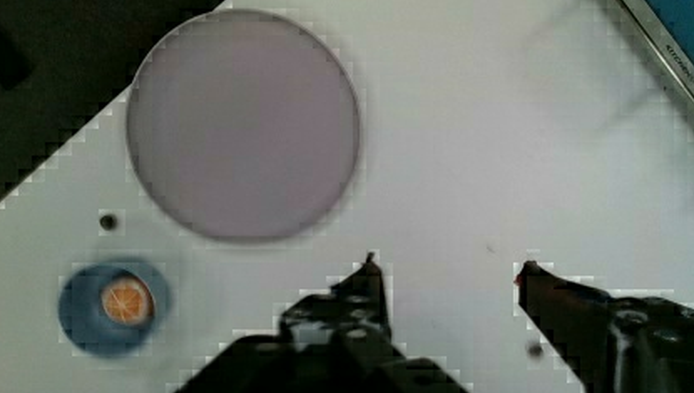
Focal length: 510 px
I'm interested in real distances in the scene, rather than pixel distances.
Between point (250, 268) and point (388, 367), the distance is 48.0cm.
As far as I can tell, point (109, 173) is 54.9cm from the camera.
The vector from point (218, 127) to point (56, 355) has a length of 29.2cm.
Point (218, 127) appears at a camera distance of 55.1cm.
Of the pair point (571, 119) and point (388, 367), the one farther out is point (571, 119).
